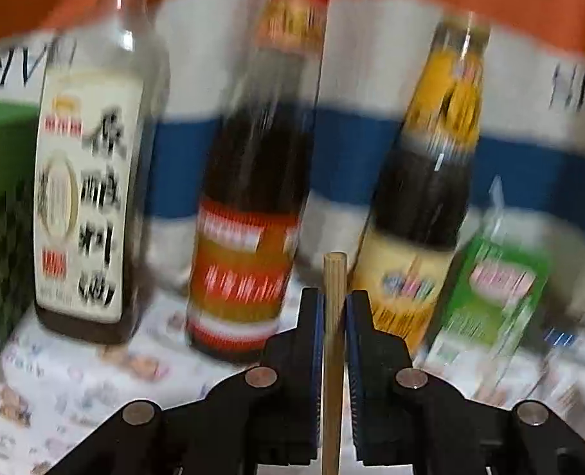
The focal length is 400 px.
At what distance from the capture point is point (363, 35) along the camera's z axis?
0.22 metres

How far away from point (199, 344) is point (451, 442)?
20.8 centimetres

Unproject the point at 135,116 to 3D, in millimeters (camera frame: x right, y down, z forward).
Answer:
(-82, -60, 184)

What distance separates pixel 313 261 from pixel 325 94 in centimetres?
11.6

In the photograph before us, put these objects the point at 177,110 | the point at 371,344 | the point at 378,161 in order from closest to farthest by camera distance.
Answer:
the point at 371,344 < the point at 177,110 < the point at 378,161

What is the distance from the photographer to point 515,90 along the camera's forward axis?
0.818 feet

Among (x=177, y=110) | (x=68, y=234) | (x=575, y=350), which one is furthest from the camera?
(x=575, y=350)

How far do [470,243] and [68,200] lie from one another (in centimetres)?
26.5

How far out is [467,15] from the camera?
0.20 meters

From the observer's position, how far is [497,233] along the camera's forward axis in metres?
0.30

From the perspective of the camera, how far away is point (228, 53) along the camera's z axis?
0.683 ft

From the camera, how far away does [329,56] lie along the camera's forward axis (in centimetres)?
24.2

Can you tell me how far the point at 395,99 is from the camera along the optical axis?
0.744 feet

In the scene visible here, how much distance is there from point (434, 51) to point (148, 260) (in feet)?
0.76

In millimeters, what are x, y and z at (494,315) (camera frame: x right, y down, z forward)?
(148, 62, 264)

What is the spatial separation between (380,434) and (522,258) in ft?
0.76

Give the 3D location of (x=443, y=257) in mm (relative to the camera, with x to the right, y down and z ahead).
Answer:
(93, 14, 233)

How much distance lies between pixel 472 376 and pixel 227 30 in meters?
0.30

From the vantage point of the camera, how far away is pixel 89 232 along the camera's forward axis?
0.20 meters

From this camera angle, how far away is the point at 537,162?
0.906 feet

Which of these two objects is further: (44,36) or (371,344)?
(44,36)

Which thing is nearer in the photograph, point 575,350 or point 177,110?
point 177,110
